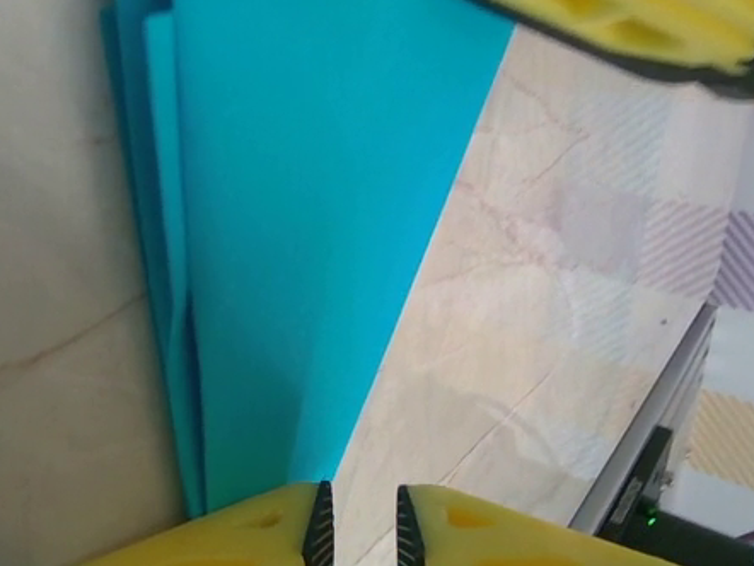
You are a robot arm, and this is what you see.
- How does the arm need to move the fingertips, in the gripper frame, to reach the teal paper sheet located at (335,79) in m? Round it.
- It needs 0.00 m left, 0.06 m up and 0.02 m forward.
